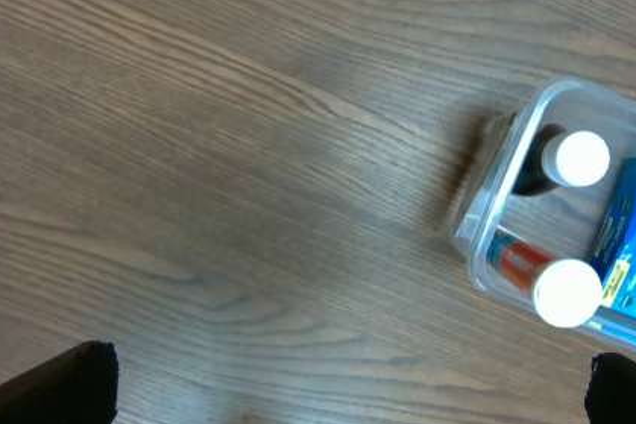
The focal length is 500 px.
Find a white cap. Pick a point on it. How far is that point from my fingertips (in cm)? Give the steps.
Where the fingertips would meet: pixel (345, 370), depth: about 9.5 cm
White cap: pixel (577, 149), depth: about 26.0 cm
Ahead = object depth - fingertip depth = 26.0 - 9.5 = 16.5 cm
Right of the fingertips: about 12.1 cm
Down from the fingertips: about -5.8 cm
Total distance = sqrt(ahead^2 + right^2 + down^2) = sqrt(16.5^2 + 12.1^2 + (-5.8)^2) = 21.3 cm
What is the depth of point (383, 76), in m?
0.366
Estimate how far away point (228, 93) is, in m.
0.359
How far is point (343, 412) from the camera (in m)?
0.383
